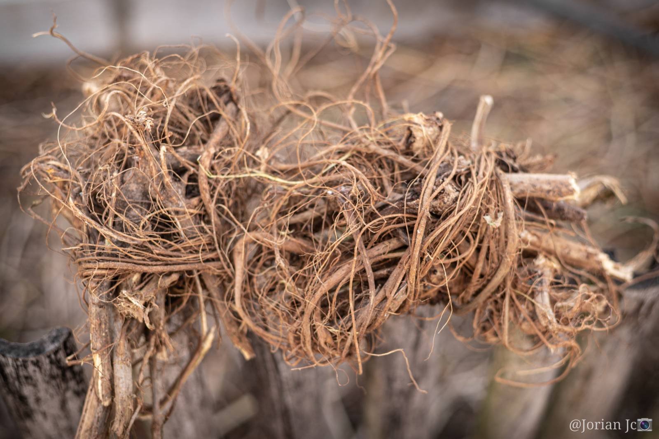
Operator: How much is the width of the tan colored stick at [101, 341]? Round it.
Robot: 1 centimeter
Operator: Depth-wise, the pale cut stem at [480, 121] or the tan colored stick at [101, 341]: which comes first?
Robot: the tan colored stick
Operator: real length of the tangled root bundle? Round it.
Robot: 29 centimeters
